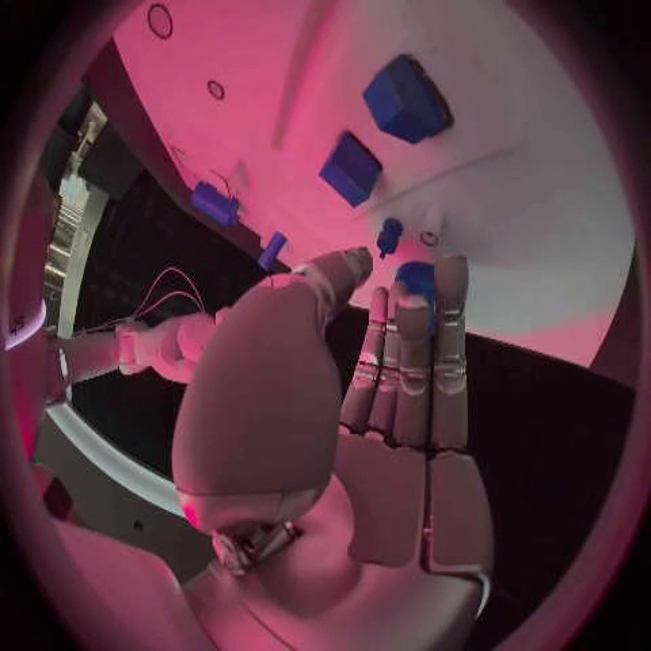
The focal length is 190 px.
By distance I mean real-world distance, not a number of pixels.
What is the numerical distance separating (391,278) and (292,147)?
4.85 inches

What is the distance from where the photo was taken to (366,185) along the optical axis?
0.07 metres

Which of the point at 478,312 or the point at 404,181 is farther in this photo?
the point at 478,312

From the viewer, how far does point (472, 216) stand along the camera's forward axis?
6.2 centimetres

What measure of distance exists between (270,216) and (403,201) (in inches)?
6.24

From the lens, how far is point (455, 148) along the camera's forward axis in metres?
0.04

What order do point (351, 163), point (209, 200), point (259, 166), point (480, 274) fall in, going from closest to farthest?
point (351, 163) → point (480, 274) → point (259, 166) → point (209, 200)

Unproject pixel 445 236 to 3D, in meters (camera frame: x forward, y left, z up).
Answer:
(0.083, -0.066, 0.039)

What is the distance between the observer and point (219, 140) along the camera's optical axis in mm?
98

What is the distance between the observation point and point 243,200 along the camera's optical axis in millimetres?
186

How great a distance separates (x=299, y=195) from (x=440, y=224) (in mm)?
102

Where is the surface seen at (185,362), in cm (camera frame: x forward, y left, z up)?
(29.3, 27.4, -5.9)

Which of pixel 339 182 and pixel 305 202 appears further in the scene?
pixel 305 202

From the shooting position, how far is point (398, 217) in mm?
94

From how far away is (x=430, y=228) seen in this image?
0.07 meters

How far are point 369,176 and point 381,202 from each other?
26mm

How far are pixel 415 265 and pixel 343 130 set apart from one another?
0.290 feet

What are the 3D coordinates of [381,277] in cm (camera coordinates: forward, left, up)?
(17.4, -5.5, 3.8)

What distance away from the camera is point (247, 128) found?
0.08m

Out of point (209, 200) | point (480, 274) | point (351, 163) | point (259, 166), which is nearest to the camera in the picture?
point (351, 163)

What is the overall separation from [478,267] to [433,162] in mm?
63

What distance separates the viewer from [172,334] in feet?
0.98

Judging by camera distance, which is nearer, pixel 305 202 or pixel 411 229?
pixel 411 229
